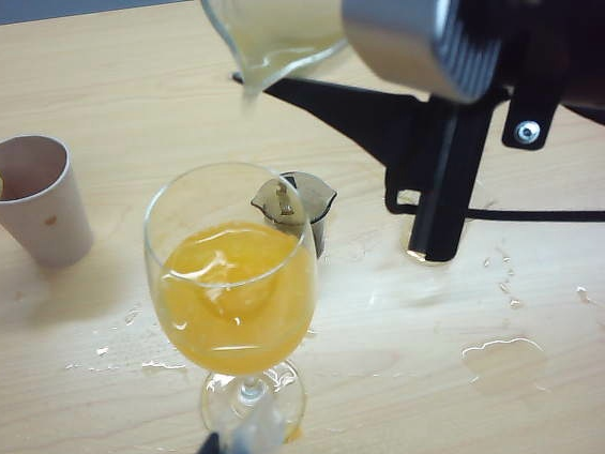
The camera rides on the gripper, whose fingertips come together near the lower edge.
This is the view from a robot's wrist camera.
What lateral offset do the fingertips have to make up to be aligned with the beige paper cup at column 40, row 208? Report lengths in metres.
0.162 metres to the left.
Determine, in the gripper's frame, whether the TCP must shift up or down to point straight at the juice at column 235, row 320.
Down.
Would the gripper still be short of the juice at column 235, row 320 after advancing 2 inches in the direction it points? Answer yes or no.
Yes.
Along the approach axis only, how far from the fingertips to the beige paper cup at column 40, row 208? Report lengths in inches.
About 10.4 inches.
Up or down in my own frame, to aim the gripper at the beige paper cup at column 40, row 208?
Down.
